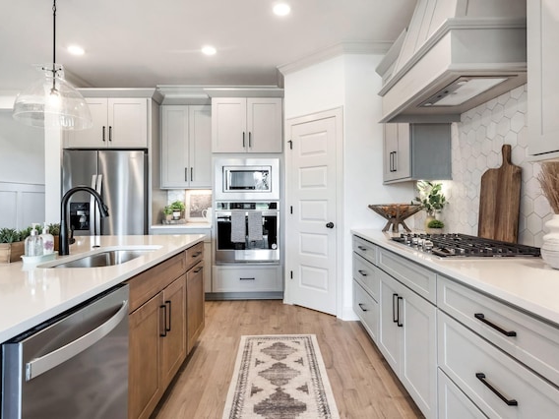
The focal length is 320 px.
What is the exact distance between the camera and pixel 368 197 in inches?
128

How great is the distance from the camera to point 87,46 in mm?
3159

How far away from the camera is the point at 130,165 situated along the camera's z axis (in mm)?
3803

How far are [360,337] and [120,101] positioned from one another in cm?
374

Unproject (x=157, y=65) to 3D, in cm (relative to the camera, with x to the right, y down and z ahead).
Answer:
(-137, -162, 361)

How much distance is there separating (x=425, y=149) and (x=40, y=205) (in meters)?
6.11

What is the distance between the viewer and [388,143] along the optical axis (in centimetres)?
310

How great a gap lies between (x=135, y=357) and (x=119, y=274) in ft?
1.33

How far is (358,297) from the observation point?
2982 mm

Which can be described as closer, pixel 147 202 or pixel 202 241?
pixel 202 241

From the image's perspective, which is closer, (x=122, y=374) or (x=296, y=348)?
(x=122, y=374)

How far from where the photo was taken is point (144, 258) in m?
1.61

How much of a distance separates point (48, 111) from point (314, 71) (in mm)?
2446

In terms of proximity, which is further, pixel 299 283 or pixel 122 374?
pixel 299 283

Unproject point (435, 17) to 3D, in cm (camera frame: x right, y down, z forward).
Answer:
(83, -103, 176)

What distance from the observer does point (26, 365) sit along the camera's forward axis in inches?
28.9

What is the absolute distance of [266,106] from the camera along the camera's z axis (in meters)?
3.94

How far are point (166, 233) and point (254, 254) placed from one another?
1.11 metres

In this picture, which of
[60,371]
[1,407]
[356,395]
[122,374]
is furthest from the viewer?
[356,395]

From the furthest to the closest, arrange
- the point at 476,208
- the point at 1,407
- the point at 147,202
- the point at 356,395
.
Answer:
the point at 147,202 > the point at 476,208 > the point at 356,395 > the point at 1,407

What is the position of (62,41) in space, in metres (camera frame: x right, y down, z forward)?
(-2.08, -1.60, 3.05)

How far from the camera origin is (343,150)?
10.6ft

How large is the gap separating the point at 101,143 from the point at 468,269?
13.3 ft
